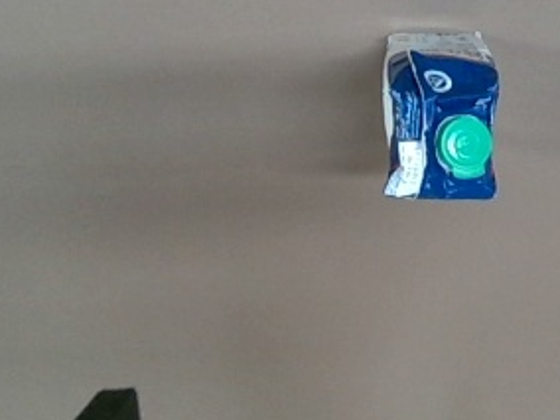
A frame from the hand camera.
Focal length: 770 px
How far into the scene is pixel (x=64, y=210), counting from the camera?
69.4 cm, roughly.
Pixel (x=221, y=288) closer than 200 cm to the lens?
yes
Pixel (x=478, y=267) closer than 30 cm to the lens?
no
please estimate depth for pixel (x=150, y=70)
I'd estimate 63.7 cm.
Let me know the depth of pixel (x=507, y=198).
Roughly 62.4 cm.
